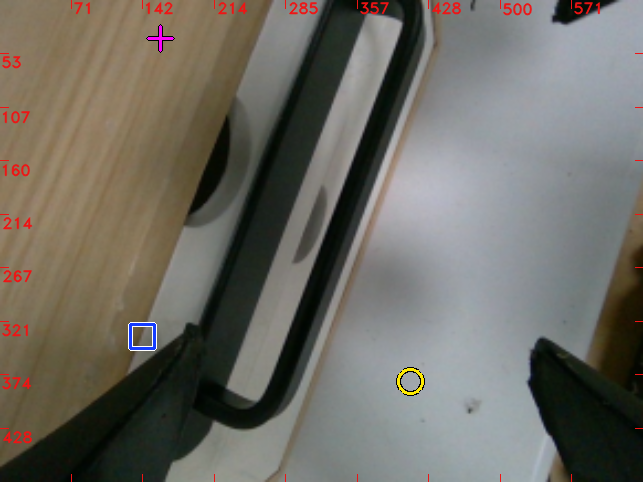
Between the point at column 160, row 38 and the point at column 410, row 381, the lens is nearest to the point at column 160, row 38.
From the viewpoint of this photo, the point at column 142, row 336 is 11 cm away.
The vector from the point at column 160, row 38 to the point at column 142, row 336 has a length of 8 cm.
